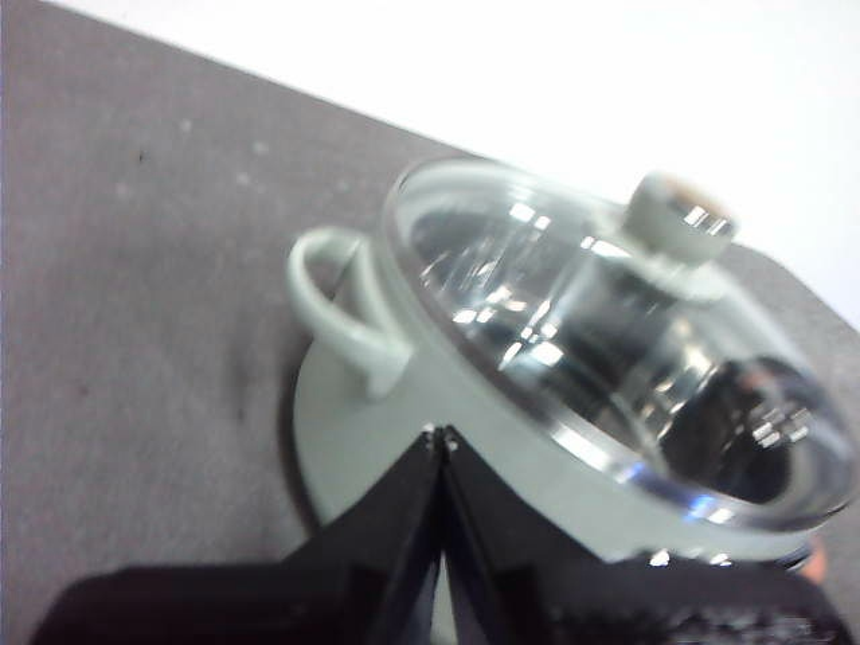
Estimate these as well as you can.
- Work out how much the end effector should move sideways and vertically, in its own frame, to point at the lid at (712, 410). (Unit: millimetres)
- Shift 143 mm to the right and 83 mm down.
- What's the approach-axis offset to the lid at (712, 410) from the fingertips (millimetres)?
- It's 169 mm.
